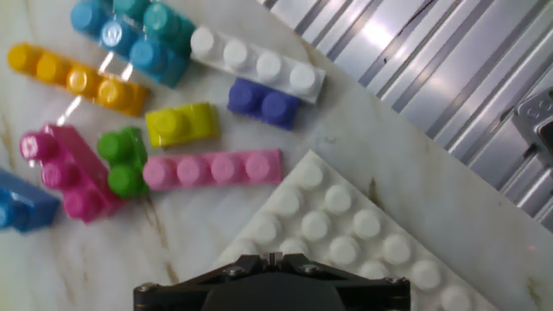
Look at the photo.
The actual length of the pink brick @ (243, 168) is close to 12.4 cm.
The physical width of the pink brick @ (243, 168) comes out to 3.1 cm.
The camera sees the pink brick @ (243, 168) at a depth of 35.6 cm.
